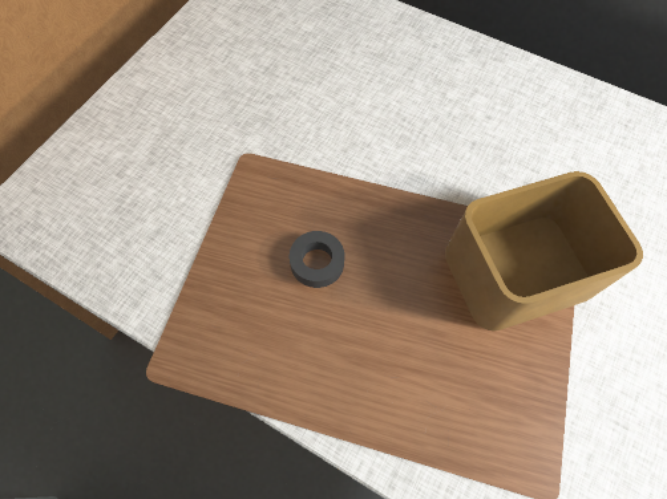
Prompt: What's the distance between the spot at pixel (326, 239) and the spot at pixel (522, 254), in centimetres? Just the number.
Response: 21

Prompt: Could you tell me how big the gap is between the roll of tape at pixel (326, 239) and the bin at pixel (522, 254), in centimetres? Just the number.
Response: 11

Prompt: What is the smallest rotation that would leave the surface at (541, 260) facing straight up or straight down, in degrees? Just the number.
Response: 0

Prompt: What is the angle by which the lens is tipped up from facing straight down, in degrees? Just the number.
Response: 25

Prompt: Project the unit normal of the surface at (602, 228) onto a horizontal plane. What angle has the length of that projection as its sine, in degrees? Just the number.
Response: 90

